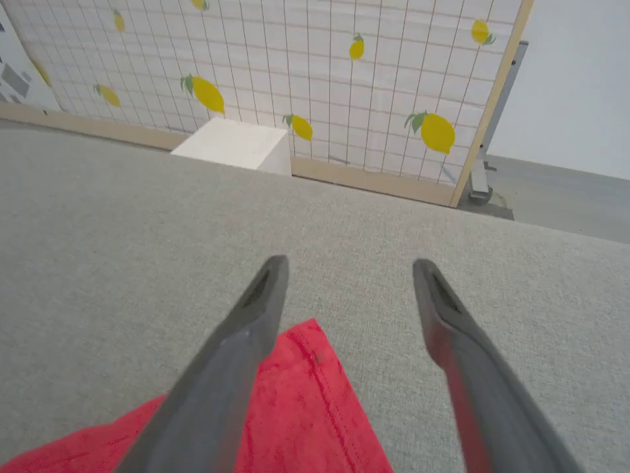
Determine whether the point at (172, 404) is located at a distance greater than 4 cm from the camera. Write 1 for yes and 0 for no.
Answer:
1
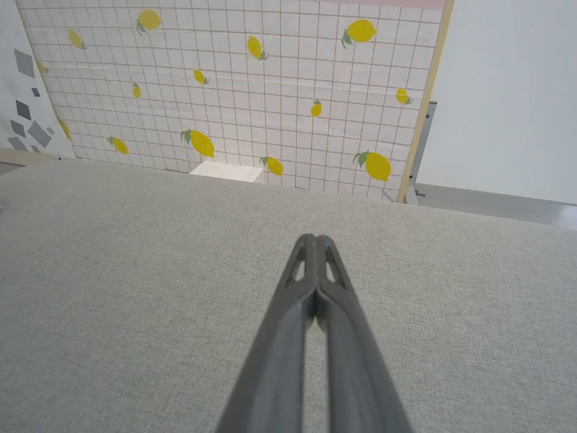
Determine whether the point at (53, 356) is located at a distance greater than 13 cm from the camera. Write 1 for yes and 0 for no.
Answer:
1
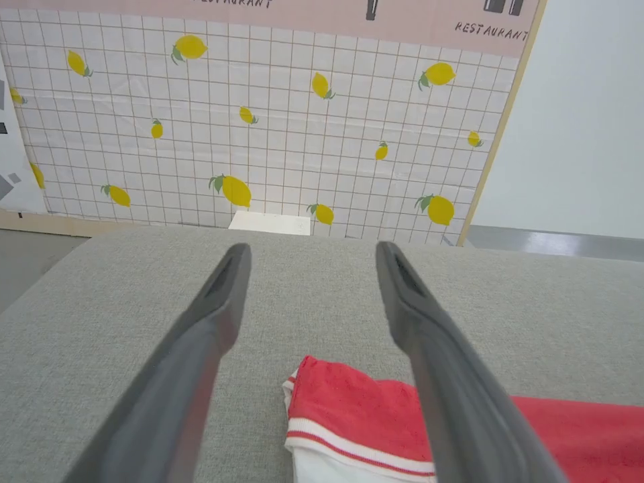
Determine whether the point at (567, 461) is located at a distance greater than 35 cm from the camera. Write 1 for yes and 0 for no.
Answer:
0
